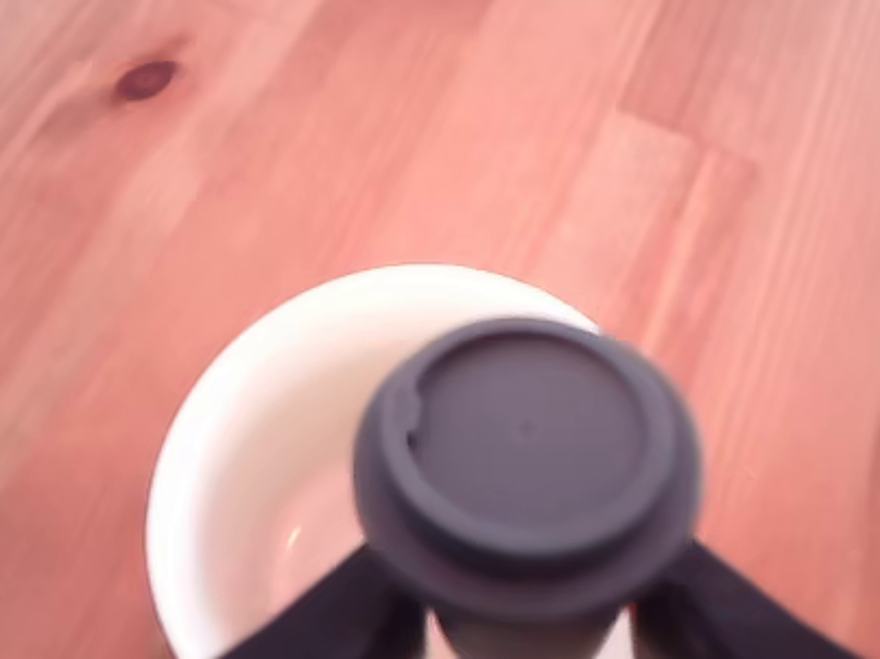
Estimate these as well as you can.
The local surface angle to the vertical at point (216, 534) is 19°.
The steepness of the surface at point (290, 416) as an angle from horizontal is 72°.
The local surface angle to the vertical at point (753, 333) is 90°.
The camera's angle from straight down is 25°.
